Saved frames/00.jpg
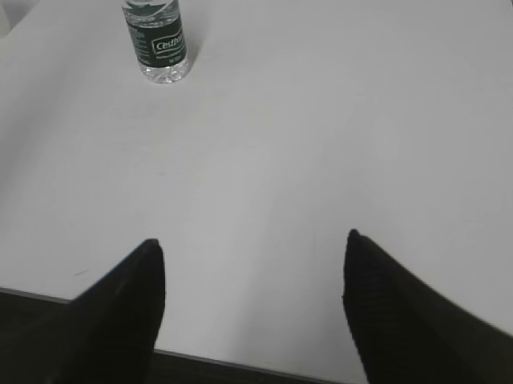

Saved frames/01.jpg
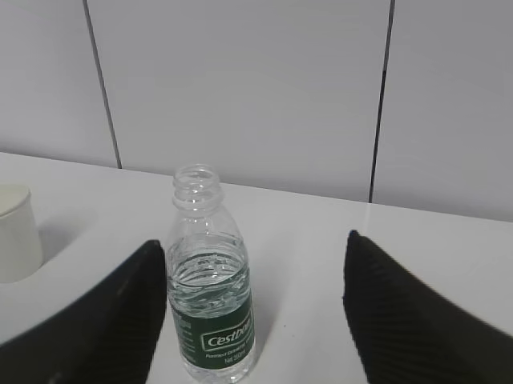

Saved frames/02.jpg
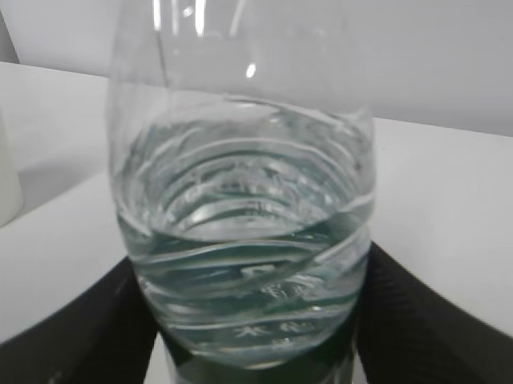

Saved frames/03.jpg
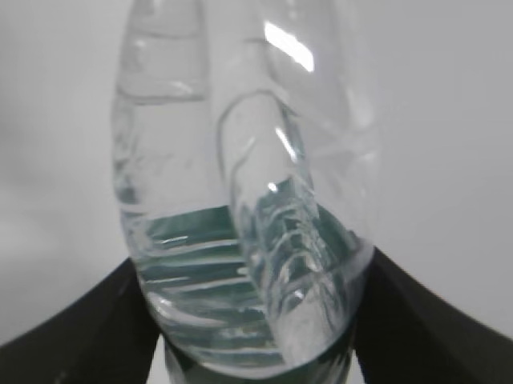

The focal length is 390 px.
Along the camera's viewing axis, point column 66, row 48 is 236 millimeters out.
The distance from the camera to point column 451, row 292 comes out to 332 millimeters.
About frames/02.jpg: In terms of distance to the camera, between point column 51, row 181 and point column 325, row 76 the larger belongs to point column 325, row 76.
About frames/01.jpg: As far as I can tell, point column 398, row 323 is 82 millimeters from the camera.
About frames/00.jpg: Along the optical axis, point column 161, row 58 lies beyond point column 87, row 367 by 389 millimeters.
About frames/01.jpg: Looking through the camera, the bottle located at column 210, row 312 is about 268 millimeters away.
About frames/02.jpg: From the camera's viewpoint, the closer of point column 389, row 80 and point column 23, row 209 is point column 23, row 209.
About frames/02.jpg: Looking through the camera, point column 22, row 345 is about 68 millimeters away.
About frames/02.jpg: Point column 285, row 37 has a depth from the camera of 378 millimeters.
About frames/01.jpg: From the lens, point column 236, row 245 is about 273 millimeters away.
